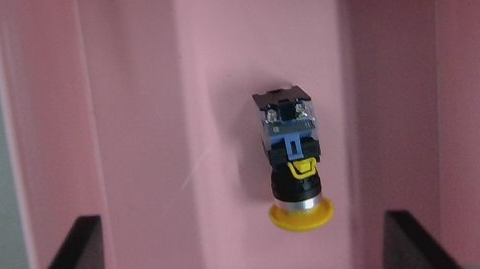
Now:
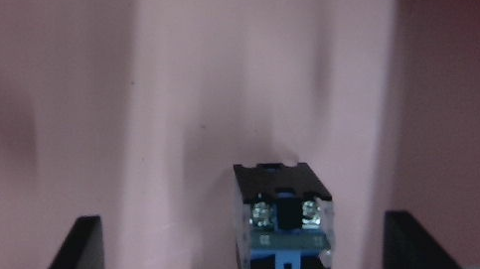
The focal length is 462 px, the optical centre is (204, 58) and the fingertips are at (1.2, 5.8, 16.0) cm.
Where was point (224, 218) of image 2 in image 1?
[252, 129]
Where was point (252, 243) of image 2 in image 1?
[269, 133]
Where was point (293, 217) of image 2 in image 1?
[290, 113]
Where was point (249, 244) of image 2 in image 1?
[268, 134]
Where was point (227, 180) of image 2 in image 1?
[250, 105]
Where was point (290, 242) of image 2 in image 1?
[291, 128]
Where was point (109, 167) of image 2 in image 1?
[175, 108]
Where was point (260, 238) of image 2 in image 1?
[273, 129]
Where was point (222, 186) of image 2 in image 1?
[248, 109]
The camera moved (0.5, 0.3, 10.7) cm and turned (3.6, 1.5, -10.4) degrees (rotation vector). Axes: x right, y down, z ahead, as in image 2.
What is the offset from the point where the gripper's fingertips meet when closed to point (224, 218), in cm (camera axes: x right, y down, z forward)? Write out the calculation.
Match in image 1: (252, 129)
Lens distortion: small
Corrected for the turn = (252, 129) rotated by (-3.6, -1.5, 10.4) degrees = (224, 165)
Disparity in y = 165 - 218 = -53 px
Pixels from centre = 165 - 58 = 107 px
Depth = (focal length · move down - pixels from centre · move ahead) / disparity = (462 · 0.3 - 107 · 10.7) / (-53) = (138.6 - 1144.9) / (-53) = -1006.3 / (-53) = 19.0 cm
Right of the camera = (x - centre x) · depth / focal length = (224 - 204) · 19.0 / 462 = 0.8 cm
Down from the camera = (y - centre y) · depth / focal length = (218 - 58) · 19.0 / 462 = 6.6 cm
Offset = (right, down, depth) - fingertips = (0.8, 6.6, 19.0) - (1.2, 5.8, 16.0) = (-0.4, 0.8, 3.0) cm
Would the fingertips close on that exact spot? no
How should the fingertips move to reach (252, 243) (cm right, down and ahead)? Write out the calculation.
Match in image 1: (269, 133)
Lens distortion: small
Corrected for the turn = (269, 133) rotated by (-3.6, -1.5, 10.4) degrees = (240, 172)
Disparity in y = 172 - 243 = -71 px
Pixels from centre = 172 - 58 = 114 px
Depth = (focal length · move down - pixels from centre · move ahead) / disparity = (462 · 0.3 - 114 · 10.7) / (-71) = (138.6 - 1219.8) / (-71) = -1081.2 / (-71) = 15.2 cm
Right of the camera = (x - centre x) · depth / focal length = (252 - 204) · 15.2 / 462 = 1.6 cm
Down from the camera = (y - centre y) · depth / focal length = (243 - 58) · 15.2 / 462 = 6.1 cm
Offset = (right, down, depth) - fingertips = (1.6, 6.1, 15.2) - (1.2, 5.8, 16.0) = (0.4, 0.3, -0.8) cm
Would the fingertips close on that exact spot? yes
